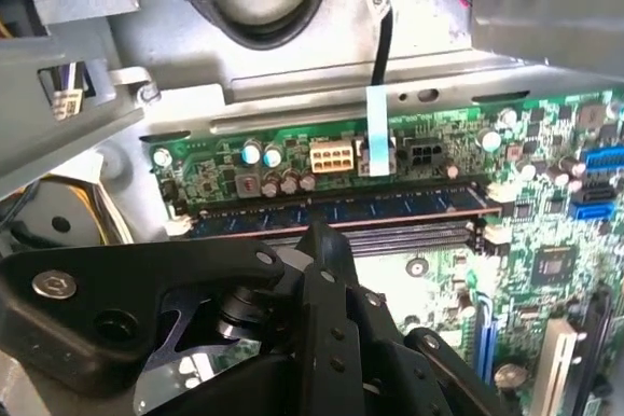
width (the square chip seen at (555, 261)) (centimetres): 2
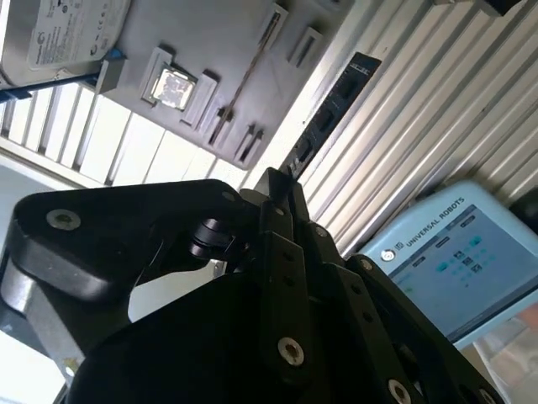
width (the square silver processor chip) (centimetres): 3
